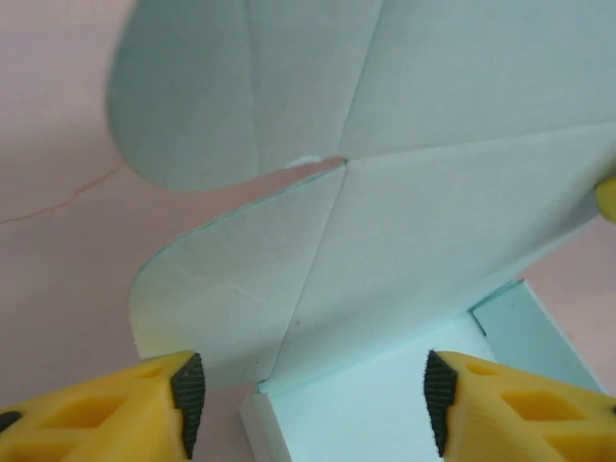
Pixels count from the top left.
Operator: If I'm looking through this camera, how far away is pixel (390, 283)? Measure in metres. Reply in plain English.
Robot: Pixel (390, 283) sits 0.127 m from the camera.
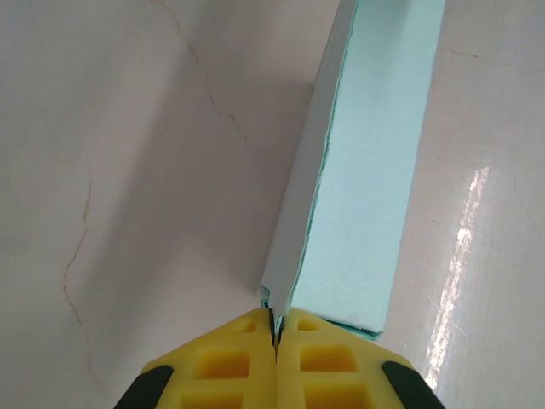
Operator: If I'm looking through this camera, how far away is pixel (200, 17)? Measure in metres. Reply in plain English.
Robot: Pixel (200, 17) sits 0.253 m from the camera.
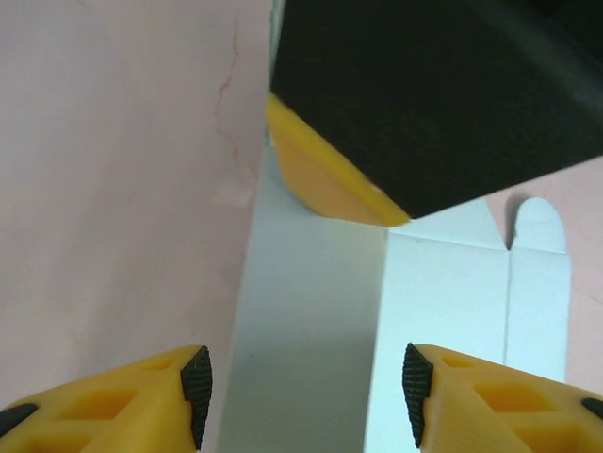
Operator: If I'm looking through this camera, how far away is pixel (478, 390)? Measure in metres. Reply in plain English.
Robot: Pixel (478, 390) sits 0.069 m from the camera.
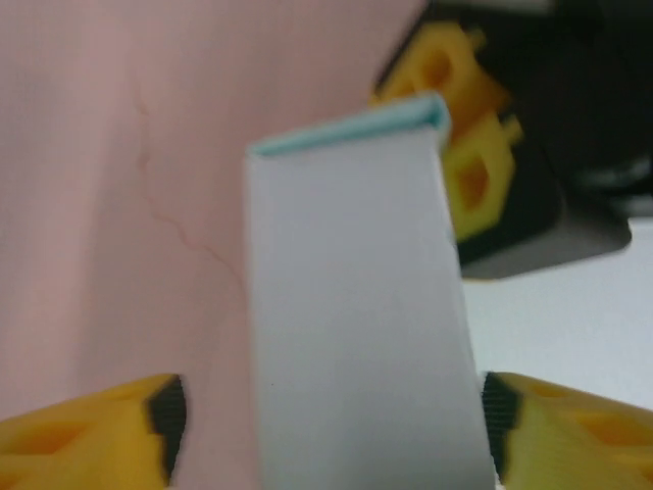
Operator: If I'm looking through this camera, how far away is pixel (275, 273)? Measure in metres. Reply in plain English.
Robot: Pixel (275, 273) sits 0.077 m from the camera.
